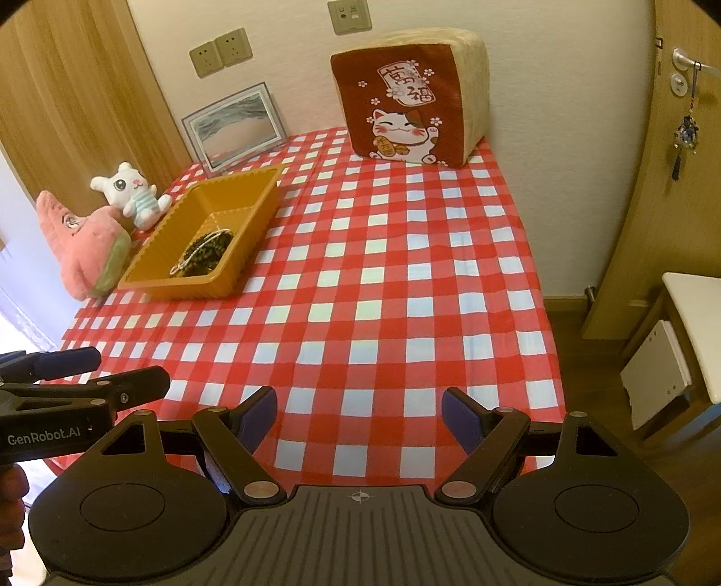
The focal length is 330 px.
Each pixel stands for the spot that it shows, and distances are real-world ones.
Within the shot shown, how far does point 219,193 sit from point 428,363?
1.642ft

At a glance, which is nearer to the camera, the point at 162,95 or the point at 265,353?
the point at 265,353

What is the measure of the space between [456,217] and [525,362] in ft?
0.779

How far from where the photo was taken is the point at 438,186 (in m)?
0.501

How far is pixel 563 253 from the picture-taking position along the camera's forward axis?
961 mm

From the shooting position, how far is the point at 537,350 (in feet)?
0.949

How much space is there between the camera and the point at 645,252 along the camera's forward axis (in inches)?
27.58

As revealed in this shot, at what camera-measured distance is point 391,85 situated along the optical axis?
1.535ft

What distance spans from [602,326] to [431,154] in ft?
3.156

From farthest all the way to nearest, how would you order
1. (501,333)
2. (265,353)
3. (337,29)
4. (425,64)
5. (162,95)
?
(162,95)
(337,29)
(425,64)
(265,353)
(501,333)

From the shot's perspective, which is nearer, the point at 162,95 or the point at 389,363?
the point at 389,363

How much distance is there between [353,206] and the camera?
511mm

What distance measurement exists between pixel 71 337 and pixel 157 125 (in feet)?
2.008

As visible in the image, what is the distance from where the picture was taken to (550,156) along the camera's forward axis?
0.724m

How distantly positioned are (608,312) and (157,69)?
1.618m

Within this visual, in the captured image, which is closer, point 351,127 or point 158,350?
point 158,350

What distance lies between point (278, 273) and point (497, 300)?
0.282 meters

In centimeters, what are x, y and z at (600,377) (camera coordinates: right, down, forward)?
(86.9, 23.4, 97.1)

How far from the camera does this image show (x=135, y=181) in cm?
58.1

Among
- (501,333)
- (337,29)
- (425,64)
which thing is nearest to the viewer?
(501,333)

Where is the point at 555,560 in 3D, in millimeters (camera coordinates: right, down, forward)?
(30, 38, 34)

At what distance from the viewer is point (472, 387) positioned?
28.5 cm

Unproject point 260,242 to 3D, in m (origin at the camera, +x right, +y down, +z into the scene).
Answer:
(-0.154, -0.108, 0.500)
